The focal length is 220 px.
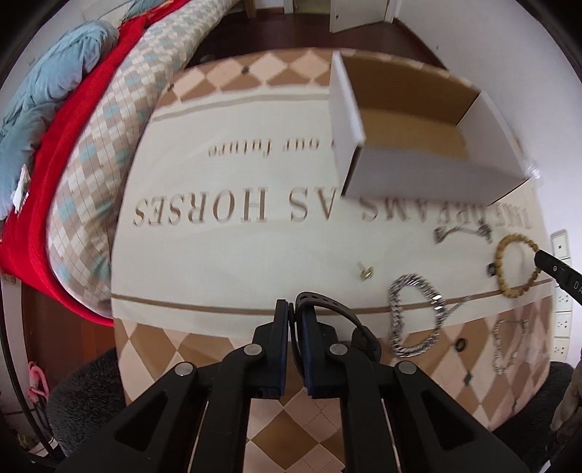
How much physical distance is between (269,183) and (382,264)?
0.386 feet

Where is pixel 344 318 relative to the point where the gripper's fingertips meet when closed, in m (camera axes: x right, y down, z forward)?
(0.039, 0.019, 0.031)

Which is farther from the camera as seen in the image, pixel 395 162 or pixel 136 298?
pixel 136 298

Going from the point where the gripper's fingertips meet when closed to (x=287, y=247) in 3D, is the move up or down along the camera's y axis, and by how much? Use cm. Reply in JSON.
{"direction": "up", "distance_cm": 3.4}

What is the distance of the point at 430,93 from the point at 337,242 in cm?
20.5

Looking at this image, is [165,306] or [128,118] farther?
[128,118]

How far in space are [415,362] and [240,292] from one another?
15.8 cm

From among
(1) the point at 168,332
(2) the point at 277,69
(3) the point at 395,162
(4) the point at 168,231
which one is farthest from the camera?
(2) the point at 277,69

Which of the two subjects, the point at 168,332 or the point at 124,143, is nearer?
the point at 168,332

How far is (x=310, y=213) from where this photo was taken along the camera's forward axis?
0.595 ft

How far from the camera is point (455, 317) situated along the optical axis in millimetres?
155

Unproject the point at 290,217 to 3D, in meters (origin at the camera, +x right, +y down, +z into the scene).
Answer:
(-0.002, -0.024, 0.181)

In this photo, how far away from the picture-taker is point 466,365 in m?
0.143

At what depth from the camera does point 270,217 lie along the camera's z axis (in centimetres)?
18.2

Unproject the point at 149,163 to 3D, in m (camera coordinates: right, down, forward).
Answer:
(-0.164, -0.096, 0.204)

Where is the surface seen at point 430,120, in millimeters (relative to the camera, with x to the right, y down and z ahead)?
(168, -155, 202)

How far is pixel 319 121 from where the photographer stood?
0.204m

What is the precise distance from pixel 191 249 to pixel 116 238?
0.343 ft

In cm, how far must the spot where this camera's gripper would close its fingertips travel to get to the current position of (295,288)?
3.8

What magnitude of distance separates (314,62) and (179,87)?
19.9 cm

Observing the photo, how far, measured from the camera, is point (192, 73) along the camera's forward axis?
241 mm

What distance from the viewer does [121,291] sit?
0.563 feet

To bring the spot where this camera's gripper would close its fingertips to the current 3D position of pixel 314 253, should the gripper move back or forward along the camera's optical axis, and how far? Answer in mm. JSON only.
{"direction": "forward", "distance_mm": 43}

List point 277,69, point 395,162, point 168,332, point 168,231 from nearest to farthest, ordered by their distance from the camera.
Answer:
point 395,162 → point 168,332 → point 168,231 → point 277,69

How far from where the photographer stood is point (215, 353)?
0.158 meters

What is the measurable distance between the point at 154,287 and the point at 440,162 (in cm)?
25.5

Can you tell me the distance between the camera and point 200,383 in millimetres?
59
